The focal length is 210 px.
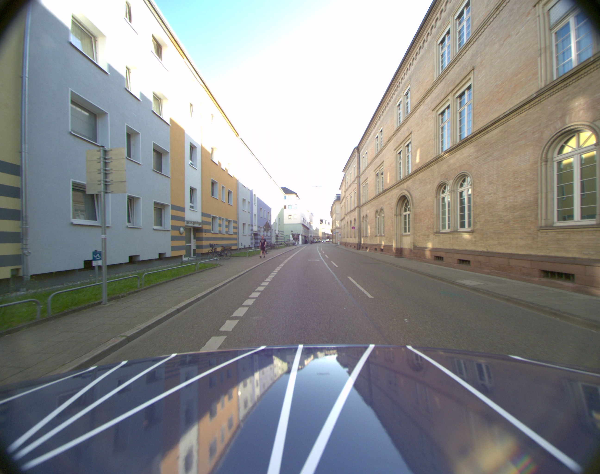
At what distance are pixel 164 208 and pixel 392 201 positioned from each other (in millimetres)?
16533

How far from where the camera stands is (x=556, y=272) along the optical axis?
19.6ft

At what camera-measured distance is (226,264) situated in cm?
1314

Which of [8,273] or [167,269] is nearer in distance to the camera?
[8,273]

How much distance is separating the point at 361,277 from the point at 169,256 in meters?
9.68

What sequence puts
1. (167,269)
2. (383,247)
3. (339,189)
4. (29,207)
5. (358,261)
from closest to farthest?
(29,207) < (167,269) < (358,261) < (383,247) < (339,189)

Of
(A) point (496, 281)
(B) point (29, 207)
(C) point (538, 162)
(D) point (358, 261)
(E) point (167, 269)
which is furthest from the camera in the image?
(D) point (358, 261)

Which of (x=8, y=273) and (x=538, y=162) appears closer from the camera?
(x=8, y=273)

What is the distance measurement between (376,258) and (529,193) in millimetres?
11041

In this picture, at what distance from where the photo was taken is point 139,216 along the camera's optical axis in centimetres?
911

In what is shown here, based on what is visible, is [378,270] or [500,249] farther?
[378,270]

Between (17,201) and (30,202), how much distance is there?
35 cm

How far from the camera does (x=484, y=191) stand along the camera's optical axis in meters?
8.52

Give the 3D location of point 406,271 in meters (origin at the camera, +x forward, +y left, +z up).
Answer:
(10.82, -5.39, -1.65)

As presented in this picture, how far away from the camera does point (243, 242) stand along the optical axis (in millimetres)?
23245

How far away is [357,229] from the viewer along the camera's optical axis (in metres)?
29.0

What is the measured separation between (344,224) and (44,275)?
4217cm

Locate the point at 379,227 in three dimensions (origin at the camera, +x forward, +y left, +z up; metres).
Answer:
(22.38, -8.28, 1.28)

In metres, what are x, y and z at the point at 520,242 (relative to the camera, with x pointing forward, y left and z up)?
(7.09, -7.38, -0.11)

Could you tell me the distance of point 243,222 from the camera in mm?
23093

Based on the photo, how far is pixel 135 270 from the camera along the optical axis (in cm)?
903

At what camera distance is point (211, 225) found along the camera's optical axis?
51.6ft

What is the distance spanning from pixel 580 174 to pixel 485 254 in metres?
3.67
